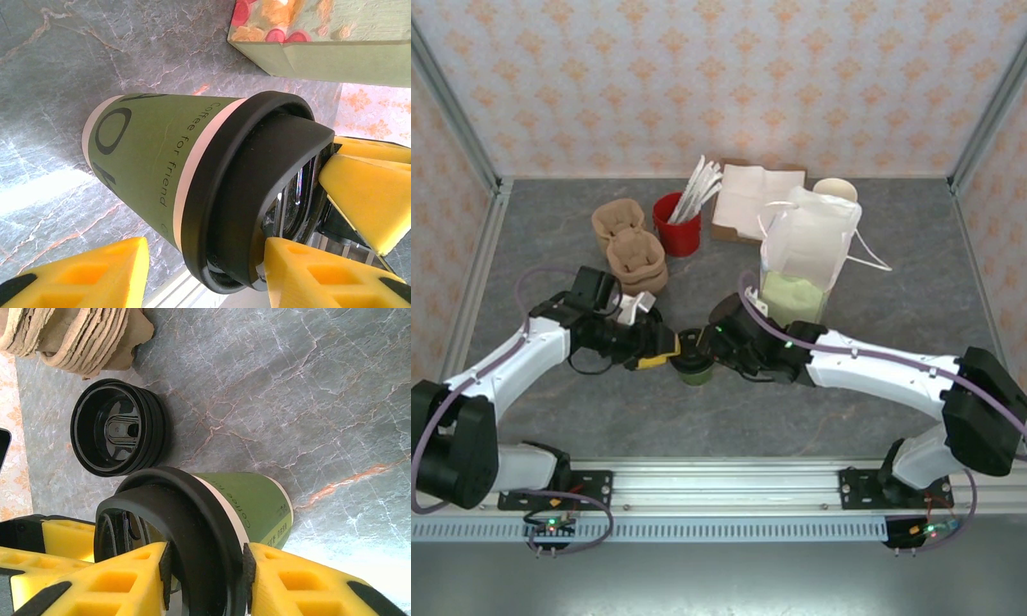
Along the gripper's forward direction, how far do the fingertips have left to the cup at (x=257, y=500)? ~0.048 meters
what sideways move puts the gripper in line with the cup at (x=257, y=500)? Right 0.027 meters
